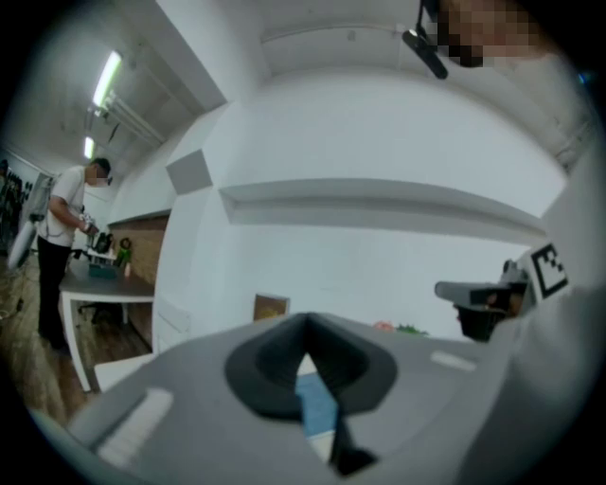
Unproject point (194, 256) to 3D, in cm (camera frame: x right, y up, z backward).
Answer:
(-50.9, -6.5, -56.6)

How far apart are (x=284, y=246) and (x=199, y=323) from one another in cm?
57.9

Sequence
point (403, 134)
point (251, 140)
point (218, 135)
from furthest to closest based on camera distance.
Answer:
1. point (251, 140)
2. point (218, 135)
3. point (403, 134)

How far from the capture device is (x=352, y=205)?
2.119ft

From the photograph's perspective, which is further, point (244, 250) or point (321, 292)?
point (244, 250)

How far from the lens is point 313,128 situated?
0.625 m

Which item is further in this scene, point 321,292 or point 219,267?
point 219,267

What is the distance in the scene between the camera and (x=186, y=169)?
615 millimetres

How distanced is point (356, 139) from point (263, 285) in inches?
31.96

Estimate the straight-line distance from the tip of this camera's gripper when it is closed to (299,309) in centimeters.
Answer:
53.9

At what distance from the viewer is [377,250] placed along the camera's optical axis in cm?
57.8

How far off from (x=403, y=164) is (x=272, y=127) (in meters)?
0.735

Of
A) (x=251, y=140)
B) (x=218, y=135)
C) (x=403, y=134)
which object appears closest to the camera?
(x=403, y=134)

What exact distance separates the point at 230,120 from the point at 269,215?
2.166 feet

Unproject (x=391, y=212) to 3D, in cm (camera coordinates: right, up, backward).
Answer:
(40.5, 13.8, -59.8)

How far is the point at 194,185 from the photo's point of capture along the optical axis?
0.669m

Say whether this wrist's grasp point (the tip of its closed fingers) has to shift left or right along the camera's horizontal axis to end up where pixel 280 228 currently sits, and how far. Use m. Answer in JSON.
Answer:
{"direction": "left", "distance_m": 0.126}

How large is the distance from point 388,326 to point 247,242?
0.743 meters

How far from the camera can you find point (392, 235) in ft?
1.891

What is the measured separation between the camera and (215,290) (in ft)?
2.206

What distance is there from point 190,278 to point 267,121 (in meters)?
0.995

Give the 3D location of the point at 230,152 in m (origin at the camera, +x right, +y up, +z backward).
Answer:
(-0.436, 0.528, -0.708)

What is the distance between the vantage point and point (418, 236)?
0.548 metres

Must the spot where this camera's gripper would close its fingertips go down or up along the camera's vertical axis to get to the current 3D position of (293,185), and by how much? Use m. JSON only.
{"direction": "up", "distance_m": 0.305}

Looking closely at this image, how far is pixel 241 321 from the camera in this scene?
2.066ft

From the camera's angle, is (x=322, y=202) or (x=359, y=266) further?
(x=322, y=202)

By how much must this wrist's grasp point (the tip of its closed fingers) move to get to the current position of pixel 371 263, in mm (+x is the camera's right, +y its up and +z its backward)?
(278, -38, -461)
